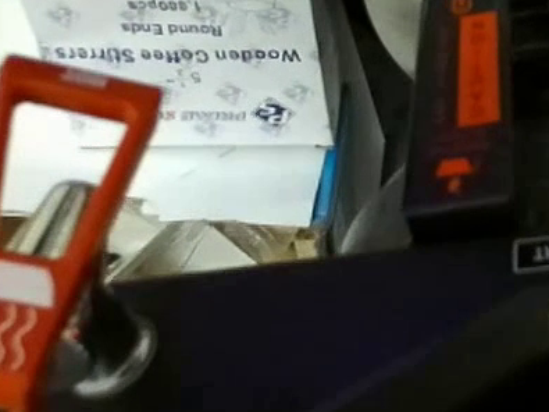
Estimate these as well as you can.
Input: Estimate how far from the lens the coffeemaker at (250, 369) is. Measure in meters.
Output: approximately 0.216 m
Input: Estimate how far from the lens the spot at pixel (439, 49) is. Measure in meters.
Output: approximately 0.253 m
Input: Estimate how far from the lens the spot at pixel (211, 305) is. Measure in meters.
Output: approximately 0.230 m
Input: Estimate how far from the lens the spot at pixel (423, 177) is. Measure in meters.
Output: approximately 0.226 m
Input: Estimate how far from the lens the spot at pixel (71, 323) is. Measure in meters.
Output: approximately 0.193 m
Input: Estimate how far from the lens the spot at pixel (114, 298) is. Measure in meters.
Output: approximately 0.219 m
